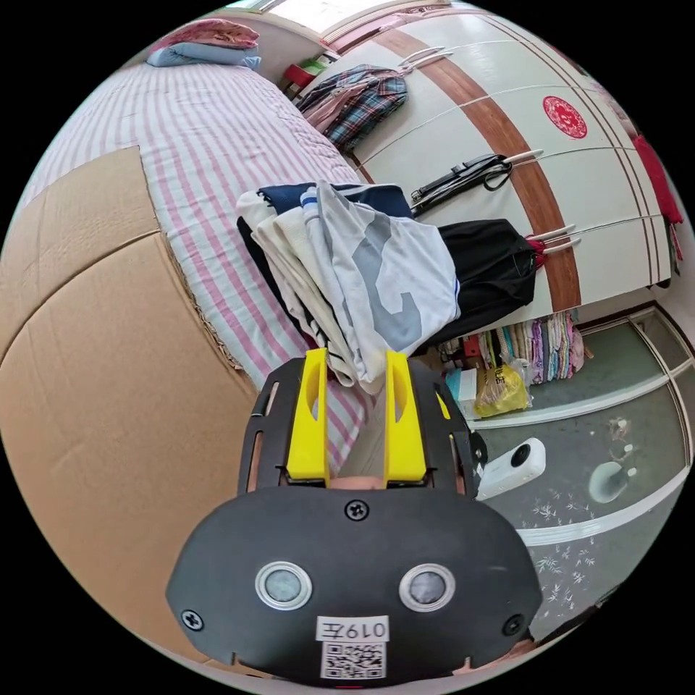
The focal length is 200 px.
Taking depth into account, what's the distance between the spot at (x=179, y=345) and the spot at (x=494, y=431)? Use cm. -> Around 197.9 centimeters
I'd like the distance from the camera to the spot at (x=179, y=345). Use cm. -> Around 14.5 centimeters
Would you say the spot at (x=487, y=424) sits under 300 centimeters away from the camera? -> Yes
